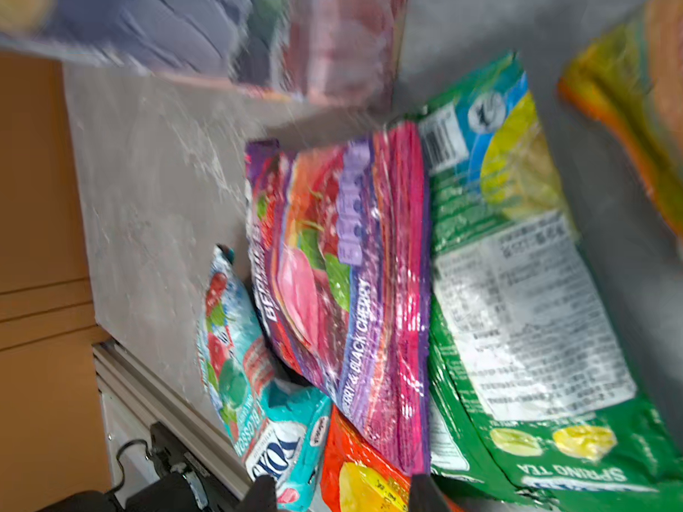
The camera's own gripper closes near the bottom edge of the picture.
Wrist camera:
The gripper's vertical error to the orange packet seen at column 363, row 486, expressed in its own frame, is 11.5 cm down.
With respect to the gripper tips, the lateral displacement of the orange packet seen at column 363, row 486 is 1.1 cm right.
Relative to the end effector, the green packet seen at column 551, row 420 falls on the right.
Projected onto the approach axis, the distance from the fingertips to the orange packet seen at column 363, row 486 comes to 8.8 cm.
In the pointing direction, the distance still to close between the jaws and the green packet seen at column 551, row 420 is 3.4 cm.
